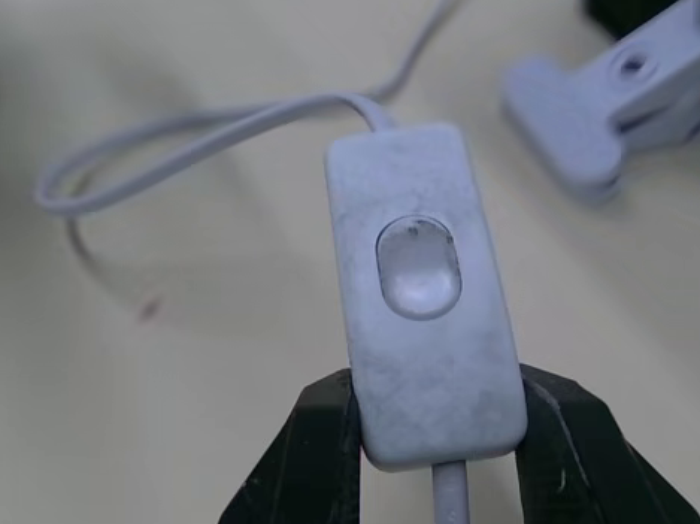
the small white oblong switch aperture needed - 1.2 centimeters.
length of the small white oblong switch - 1.7 centimeters.
